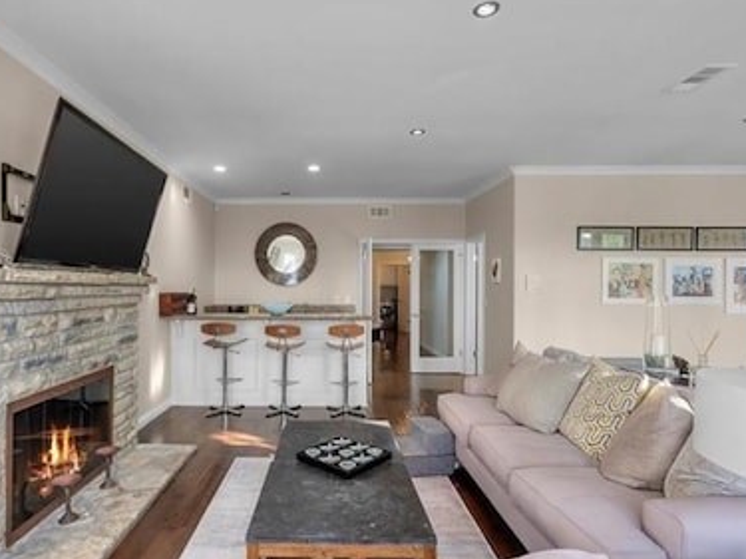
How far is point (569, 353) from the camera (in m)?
3.446
